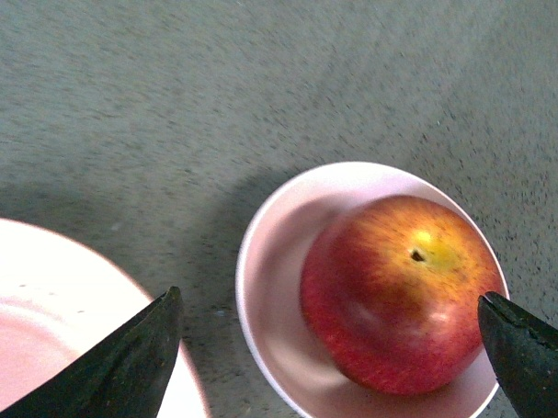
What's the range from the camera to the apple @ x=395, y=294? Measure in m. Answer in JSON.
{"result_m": 0.124}
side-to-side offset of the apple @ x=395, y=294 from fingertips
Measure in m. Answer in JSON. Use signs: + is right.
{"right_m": 0.026}
